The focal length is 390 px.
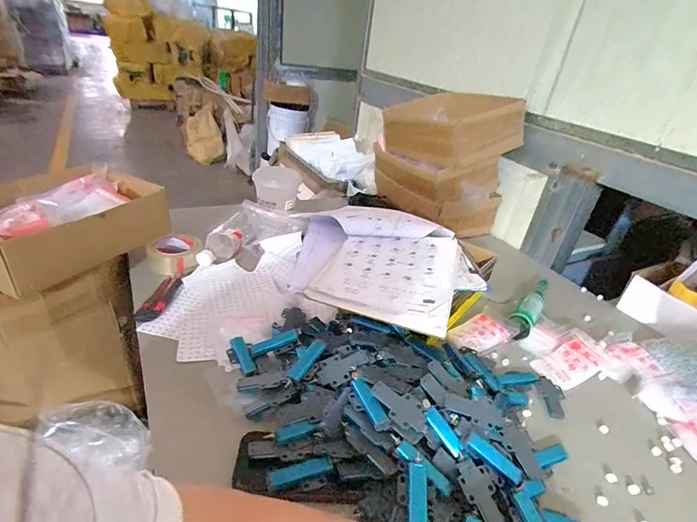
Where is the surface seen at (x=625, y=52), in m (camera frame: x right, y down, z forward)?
(0.607, -0.458, 0.855)

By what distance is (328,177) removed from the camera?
1549 mm

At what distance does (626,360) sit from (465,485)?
19.22 inches

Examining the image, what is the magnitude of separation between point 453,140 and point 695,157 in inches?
19.10

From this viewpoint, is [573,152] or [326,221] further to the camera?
[573,152]

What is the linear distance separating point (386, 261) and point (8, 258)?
599 millimetres

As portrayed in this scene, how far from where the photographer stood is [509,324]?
0.776 metres

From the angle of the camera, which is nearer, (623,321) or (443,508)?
(443,508)

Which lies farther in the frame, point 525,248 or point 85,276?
point 525,248

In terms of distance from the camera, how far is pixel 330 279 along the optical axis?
646 millimetres

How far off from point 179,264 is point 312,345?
406mm

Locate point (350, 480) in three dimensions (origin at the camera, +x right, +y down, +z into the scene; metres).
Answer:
(0.002, 0.263, 0.466)

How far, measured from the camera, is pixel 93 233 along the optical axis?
696 millimetres

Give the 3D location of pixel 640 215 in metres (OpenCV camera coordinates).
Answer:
(0.892, -0.140, 1.189)

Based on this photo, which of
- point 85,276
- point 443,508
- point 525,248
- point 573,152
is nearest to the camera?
point 443,508

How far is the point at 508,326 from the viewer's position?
0.773 metres

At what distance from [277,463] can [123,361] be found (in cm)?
56.7

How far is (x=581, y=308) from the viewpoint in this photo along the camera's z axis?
0.894 meters

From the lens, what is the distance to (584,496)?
1.669ft

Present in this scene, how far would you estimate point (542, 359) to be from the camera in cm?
71.8

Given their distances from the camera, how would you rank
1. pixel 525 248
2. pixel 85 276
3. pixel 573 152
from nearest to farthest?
pixel 85 276 → pixel 573 152 → pixel 525 248

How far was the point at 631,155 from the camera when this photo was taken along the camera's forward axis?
87.2 centimetres

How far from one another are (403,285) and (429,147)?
20.08 inches
